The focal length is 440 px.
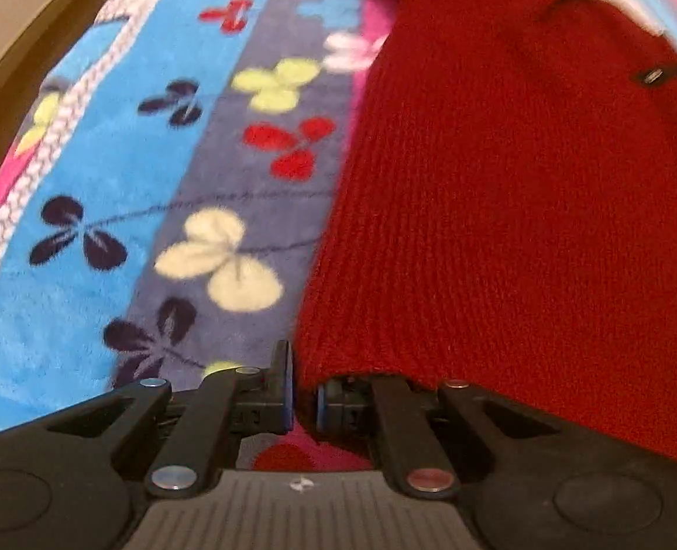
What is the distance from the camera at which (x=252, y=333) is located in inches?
8.85

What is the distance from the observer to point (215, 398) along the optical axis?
0.291 ft

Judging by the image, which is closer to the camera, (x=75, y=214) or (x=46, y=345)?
(x=46, y=345)

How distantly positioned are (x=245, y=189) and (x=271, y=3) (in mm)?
229

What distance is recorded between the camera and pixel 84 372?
8.09 inches

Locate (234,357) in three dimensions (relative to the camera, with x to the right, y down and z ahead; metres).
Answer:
(-0.054, 0.043, 0.220)

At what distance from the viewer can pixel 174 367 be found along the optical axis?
21.4cm

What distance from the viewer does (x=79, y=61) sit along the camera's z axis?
30.1 cm

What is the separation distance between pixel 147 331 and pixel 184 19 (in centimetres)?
29.6

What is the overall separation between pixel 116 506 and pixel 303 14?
1.342 feet

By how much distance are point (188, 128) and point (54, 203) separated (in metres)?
0.107

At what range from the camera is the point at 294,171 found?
0.269 meters

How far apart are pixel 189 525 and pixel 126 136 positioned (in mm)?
286

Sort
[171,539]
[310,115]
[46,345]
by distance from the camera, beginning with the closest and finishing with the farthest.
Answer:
1. [171,539]
2. [46,345]
3. [310,115]

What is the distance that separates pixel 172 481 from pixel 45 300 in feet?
0.708

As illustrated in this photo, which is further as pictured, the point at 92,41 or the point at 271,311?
the point at 92,41

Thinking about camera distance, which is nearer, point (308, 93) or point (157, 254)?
point (157, 254)

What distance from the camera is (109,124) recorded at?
273 mm

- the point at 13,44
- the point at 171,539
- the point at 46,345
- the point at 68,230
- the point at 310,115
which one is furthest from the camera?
the point at 13,44

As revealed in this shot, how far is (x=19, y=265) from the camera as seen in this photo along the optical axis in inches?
8.72

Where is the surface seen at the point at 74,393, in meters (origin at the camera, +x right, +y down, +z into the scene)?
(-0.142, 0.067, 0.200)

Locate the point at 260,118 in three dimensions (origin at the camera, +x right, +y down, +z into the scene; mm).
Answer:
(-54, -109, 287)

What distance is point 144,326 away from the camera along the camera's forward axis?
219mm
